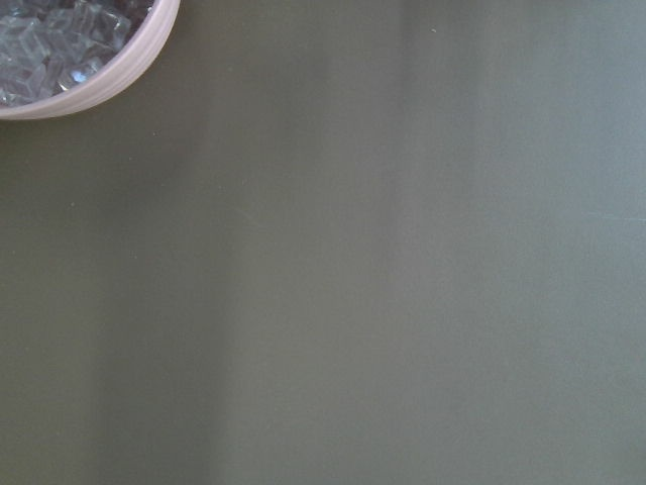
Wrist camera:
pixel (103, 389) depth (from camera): 33 centimeters
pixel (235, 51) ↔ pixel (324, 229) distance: 14 centimeters
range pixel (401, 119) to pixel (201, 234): 16 centimeters
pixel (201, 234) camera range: 33 centimeters
